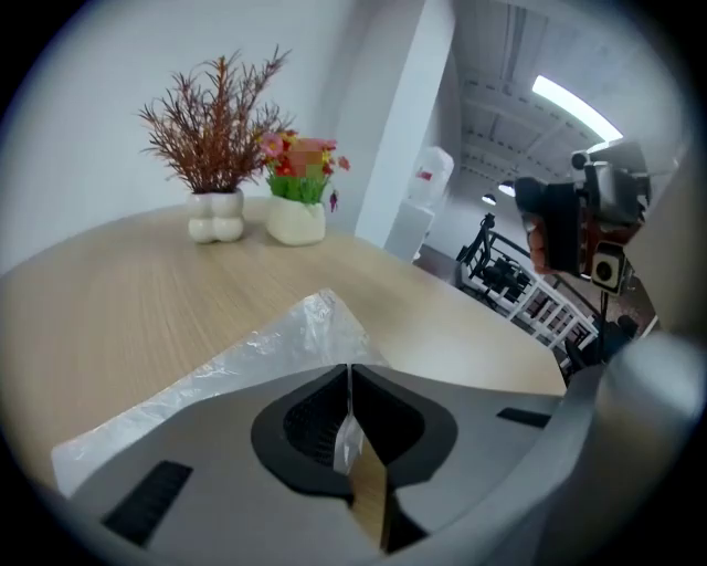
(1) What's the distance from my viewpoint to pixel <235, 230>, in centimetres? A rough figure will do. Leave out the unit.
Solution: 24
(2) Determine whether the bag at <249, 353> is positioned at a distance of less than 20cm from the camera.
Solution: yes
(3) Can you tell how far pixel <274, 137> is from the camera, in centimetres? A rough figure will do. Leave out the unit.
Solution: 17
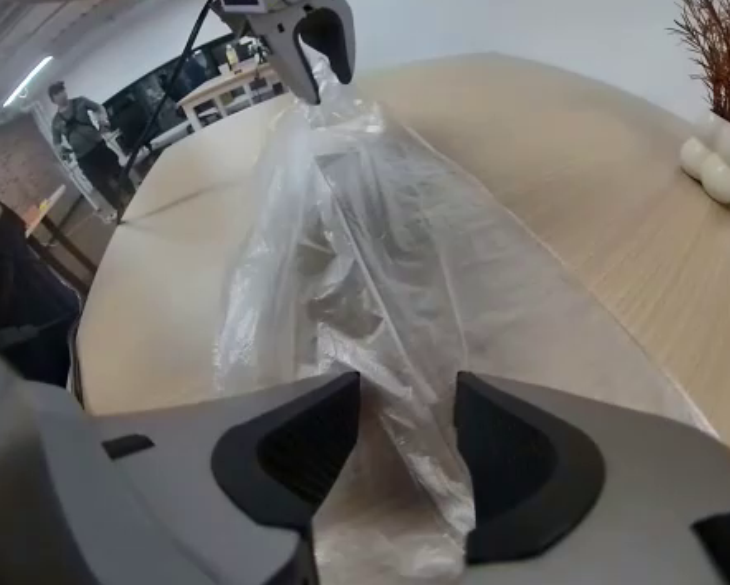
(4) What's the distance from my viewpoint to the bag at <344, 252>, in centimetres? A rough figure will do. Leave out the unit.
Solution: 17
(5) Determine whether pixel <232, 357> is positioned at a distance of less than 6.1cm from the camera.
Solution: no
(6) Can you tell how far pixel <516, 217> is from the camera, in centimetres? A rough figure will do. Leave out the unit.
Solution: 15
